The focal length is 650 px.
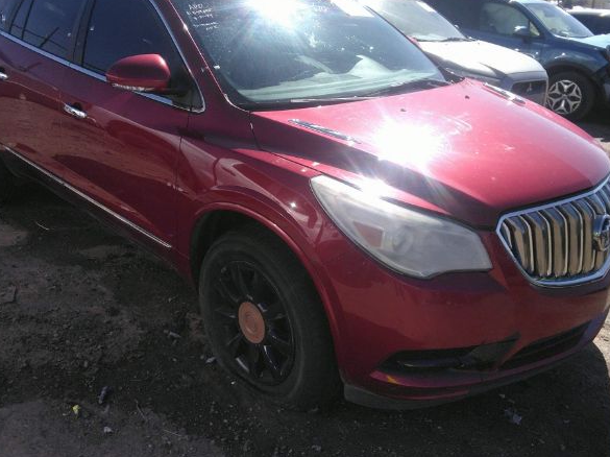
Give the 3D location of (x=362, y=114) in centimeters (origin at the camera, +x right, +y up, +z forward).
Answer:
(26, 52, 299)

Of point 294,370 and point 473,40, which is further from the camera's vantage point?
point 473,40

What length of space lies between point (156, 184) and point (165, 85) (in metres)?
0.51

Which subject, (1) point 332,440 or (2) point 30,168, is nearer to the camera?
(1) point 332,440

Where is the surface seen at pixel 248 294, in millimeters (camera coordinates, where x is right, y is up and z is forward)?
(-246, -287, 2848)

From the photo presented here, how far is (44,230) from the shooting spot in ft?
15.4

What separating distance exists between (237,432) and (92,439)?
0.60 meters

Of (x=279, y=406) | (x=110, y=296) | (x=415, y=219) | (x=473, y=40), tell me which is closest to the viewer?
(x=415, y=219)

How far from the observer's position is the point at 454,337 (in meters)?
2.41

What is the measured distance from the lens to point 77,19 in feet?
12.3

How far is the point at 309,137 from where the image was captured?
8.84 ft

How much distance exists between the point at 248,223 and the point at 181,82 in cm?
76

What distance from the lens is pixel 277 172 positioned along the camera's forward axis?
2627 mm

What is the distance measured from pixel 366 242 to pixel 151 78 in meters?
1.29

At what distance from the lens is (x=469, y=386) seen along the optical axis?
8.25 feet

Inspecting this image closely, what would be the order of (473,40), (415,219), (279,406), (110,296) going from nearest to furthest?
(415,219) → (279,406) → (110,296) → (473,40)

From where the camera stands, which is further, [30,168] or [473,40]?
[473,40]

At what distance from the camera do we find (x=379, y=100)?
10.5ft

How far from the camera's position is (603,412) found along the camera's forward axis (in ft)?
10.2

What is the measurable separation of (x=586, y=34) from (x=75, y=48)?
8774 mm

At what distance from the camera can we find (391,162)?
100 inches

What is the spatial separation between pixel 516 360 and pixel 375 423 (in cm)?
70

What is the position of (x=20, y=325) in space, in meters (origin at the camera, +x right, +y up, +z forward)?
(-1.53, -0.52, 3.48)
